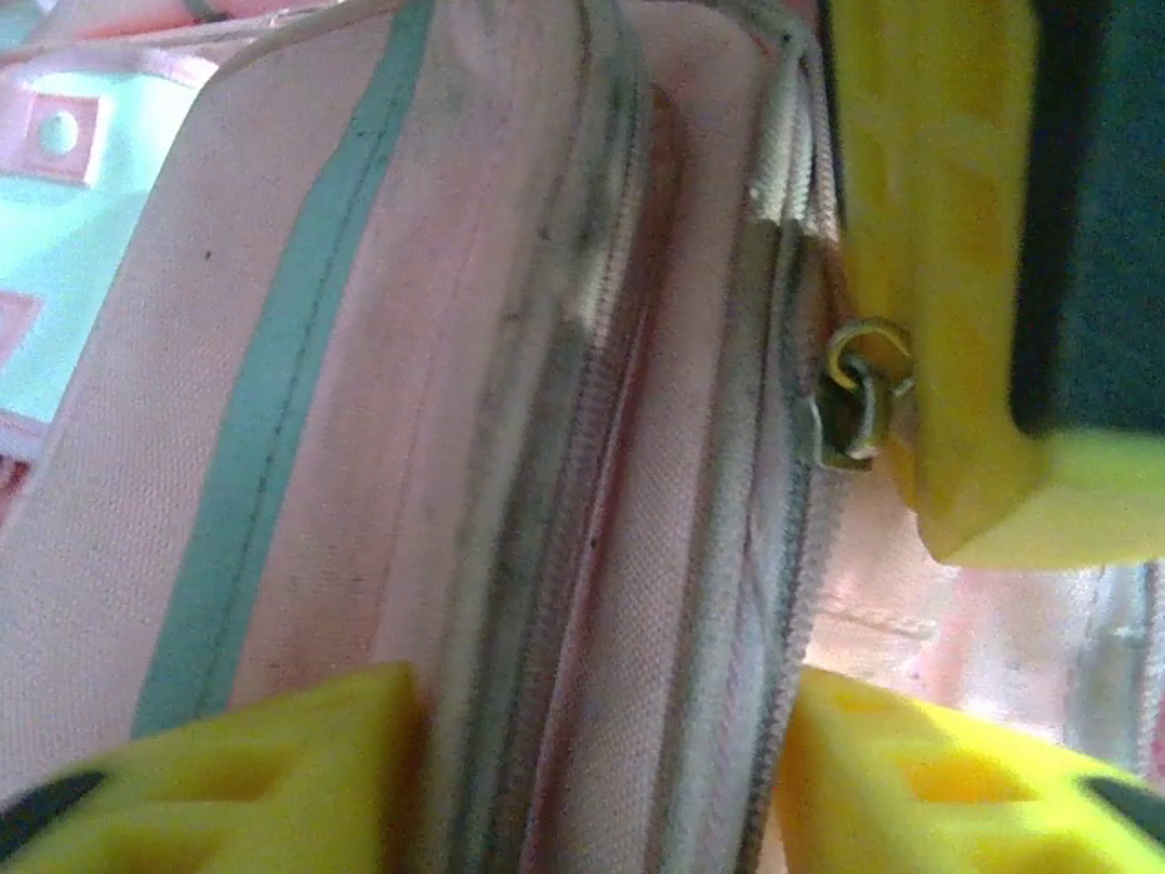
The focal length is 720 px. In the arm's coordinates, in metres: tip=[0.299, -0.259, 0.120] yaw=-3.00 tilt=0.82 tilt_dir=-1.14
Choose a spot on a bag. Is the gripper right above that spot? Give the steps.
Bag: at (532, 510)
Going straight down, the gripper lands at: (589, 703)
Gap right in the image ≈ -0.002 m
Gap up in the image ≈ 0.022 m
Image right, in the arm's axes = (cos(yaw), sin(yaw)) = (cos(-3.00), sin(-3.00)) = (-0.990, -0.141)
Image up, in the arm's axes = (-sin(yaw), cos(yaw)) = (0.141, -0.990)
Move = gap right × image right + gap up × image up = -0.002 × (-0.990, -0.141) + 0.022 × (0.141, -0.990) = (0.005, -0.021) m
Goal = tip + move = (0.299, -0.259) + (0.005, -0.021) = (0.304, -0.280) m
Length of the move = √(0.005² + (-0.021)²) = 0.022 m
Lined up (within 0.02 m)? 0.022 ≥ 0.02, so no
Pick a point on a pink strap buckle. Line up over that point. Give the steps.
Pink strap buckle: at (46, 128)
Going straight down, the gripper lands at: (589, 703)
Gap right in the image ≈ -0.158 m
Gap up in the image ≈ 0.146 m
Image right, in the arm's axes = (cos(yaw), sin(yaw)) = (cos(-3.00), sin(-3.00)) = (-0.990, -0.141)
Image up, in the arm's axes = (-sin(yaw), cos(yaw)) = (0.141, -0.990)
Move = gap right × image right + gap up × image up = -0.158 × (-0.990, -0.141) + 0.146 × (0.141, -0.990) = (0.177, -0.122) m
Goal = tip + move = (0.299, -0.259) + (0.177, -0.122) = (0.476, -0.381) m
Length of the move = √(0.177² + (-0.122)²) = 0.215 m
Lined up before moving (within 0.02 m)? 0.215 ≥ 0.02, so no
